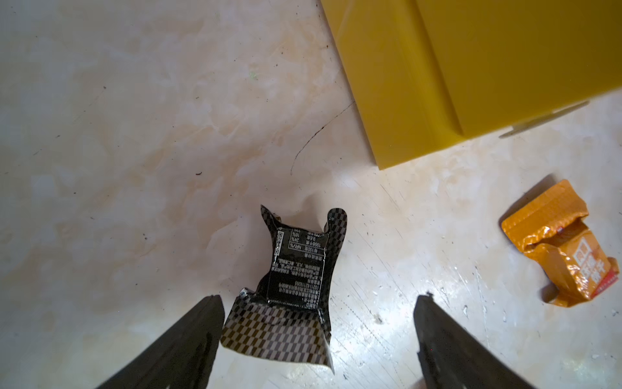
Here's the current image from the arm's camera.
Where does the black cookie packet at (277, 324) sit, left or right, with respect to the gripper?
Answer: left
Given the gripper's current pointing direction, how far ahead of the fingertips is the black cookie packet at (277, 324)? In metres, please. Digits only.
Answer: 0.015
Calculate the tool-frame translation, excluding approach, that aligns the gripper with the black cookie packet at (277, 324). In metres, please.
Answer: left by 0.021; down by 0.034
